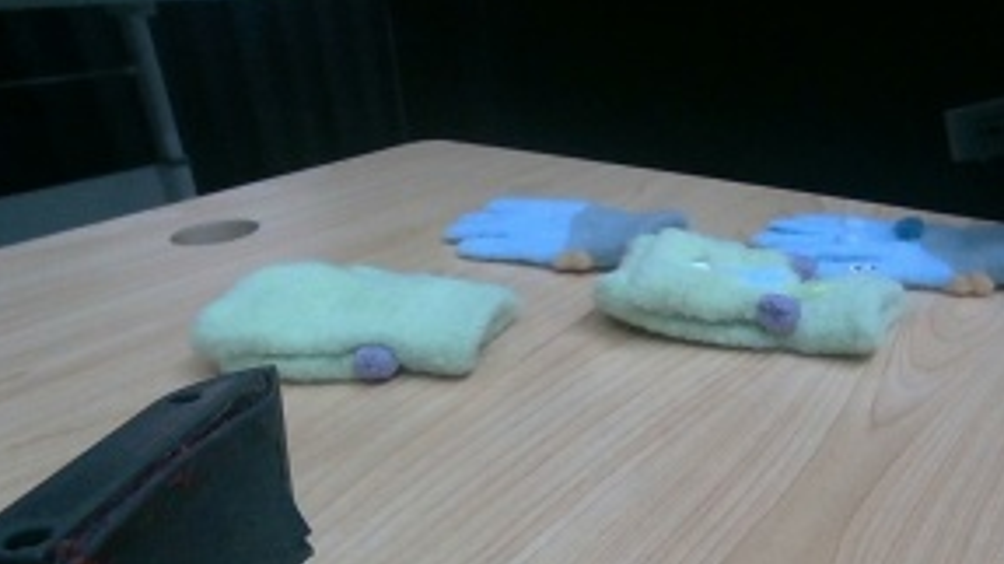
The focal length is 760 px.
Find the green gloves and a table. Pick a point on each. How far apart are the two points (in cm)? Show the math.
Green gloves: pixel (351, 324), depth ~ 28.2 cm
Table: pixel (683, 534), depth ~ 20.2 cm
Offset in the image plane ~ 12.8 cm
Depth offset = 28.2 - 20.2 = 8.0 cm
Straight-line distance = sqrt(offset in the image plane**2 + depth offset**2) = sqrt(12.8**2 + 8.0**2) = 15.1 cm
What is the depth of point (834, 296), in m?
0.29
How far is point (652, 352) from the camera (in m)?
0.29
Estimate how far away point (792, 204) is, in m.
0.46
